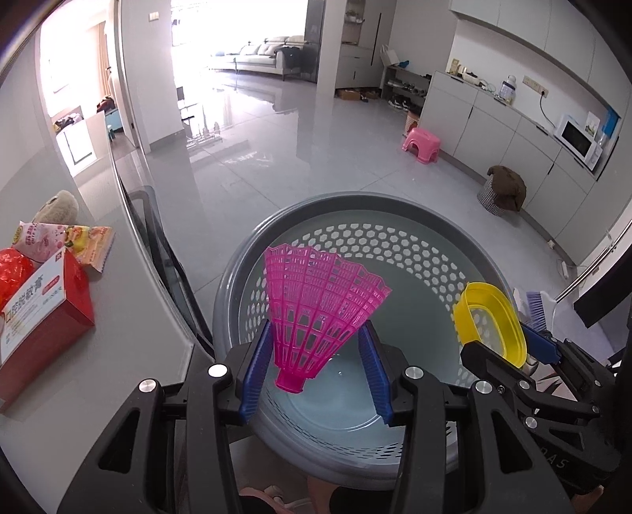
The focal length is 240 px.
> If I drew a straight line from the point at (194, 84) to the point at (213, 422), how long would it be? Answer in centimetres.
546.9 centimetres
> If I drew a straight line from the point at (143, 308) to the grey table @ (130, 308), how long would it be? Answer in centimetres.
1.1 centimetres
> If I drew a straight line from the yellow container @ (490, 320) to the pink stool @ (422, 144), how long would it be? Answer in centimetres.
203.8 centimetres
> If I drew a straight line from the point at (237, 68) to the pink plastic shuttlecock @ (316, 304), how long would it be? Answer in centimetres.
574.3 centimetres
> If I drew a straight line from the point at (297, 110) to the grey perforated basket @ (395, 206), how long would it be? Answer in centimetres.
262.1 centimetres
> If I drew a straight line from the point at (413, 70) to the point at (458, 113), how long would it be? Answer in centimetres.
194.2 centimetres
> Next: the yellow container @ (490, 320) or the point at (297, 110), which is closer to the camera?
the yellow container @ (490, 320)
